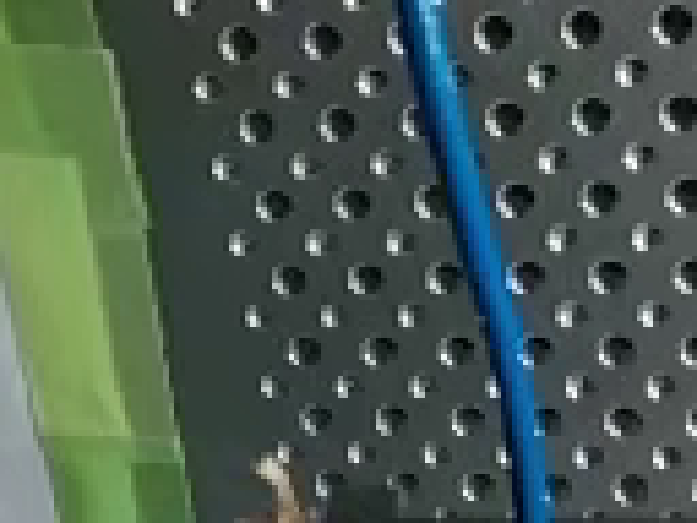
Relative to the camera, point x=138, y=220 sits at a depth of 41 centimetres.
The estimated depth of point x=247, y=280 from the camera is 41 centimetres.
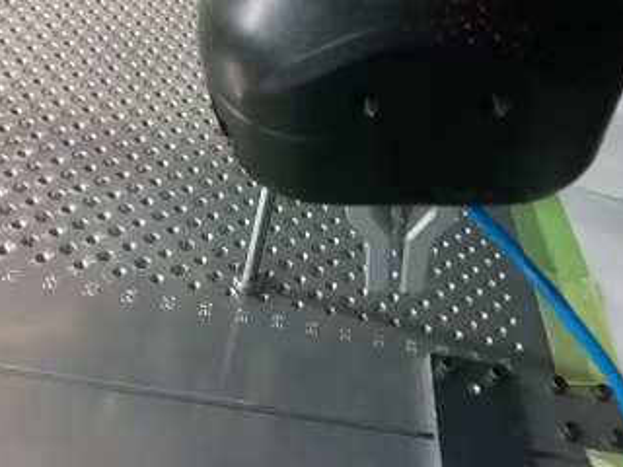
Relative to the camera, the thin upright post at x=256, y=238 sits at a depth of 32 centimetres.
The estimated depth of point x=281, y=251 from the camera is 37 centimetres.
